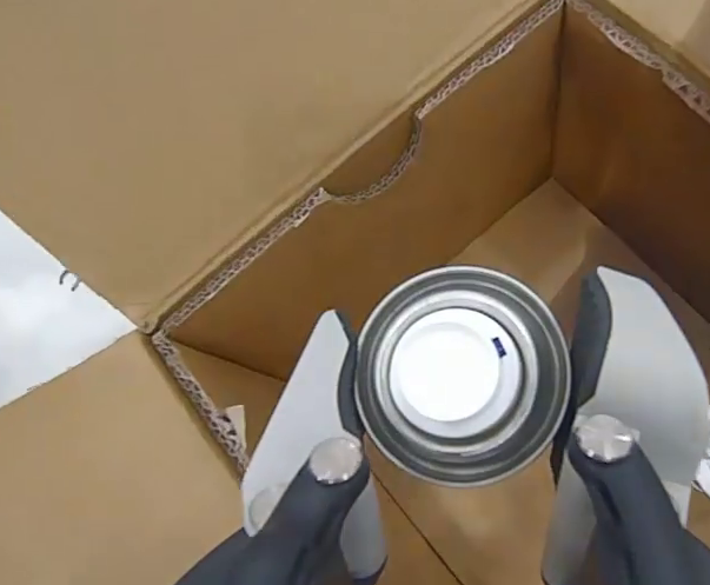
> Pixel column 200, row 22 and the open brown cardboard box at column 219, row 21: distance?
0.6 cm
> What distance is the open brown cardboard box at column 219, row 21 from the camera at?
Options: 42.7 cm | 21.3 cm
21.3 cm
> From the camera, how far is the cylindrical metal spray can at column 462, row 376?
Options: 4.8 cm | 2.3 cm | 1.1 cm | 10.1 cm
10.1 cm
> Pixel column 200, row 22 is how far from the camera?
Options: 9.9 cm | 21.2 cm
21.2 cm
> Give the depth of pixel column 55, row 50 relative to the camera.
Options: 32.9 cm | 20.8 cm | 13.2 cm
20.8 cm
